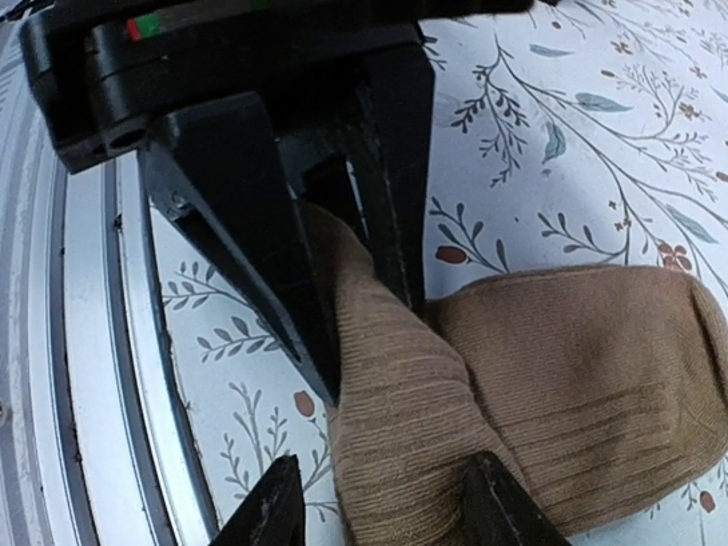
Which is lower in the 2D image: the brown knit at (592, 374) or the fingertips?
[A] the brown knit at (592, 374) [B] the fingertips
B
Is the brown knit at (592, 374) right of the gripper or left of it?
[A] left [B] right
B
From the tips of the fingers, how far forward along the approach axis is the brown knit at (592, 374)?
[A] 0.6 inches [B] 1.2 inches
B
